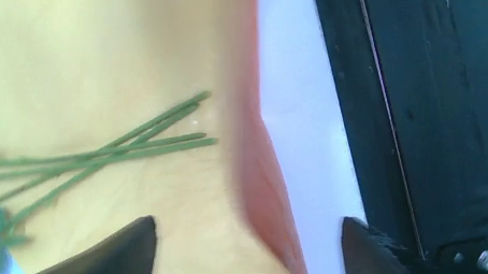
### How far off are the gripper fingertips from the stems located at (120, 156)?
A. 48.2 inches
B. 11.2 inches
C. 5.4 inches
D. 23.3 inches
B. 11.2 inches

